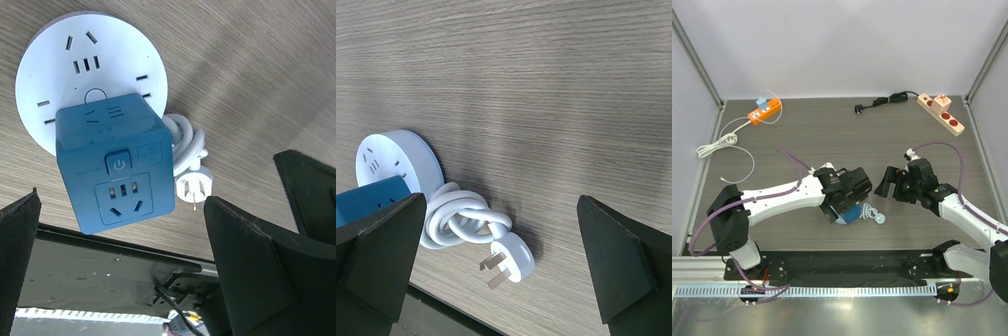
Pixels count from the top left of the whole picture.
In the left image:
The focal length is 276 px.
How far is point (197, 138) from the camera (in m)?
0.208
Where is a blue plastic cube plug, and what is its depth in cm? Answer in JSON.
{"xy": [115, 175], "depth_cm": 14.6}
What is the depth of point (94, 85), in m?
0.178
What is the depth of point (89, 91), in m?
0.179
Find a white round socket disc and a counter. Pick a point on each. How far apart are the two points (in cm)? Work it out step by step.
White round socket disc: pixel (56, 70), depth ≈ 16.8 cm
Counter: pixel (269, 56), depth ≈ 23.3 cm
Gap in the image plane ≈ 16.8 cm
Depth gap = 23.3 - 16.8 = 6.5 cm
Total distance = sqrt(gap in the image plane^2 + depth gap^2) = sqrt(16.8^2 + 6.5^2) = 18.0 cm
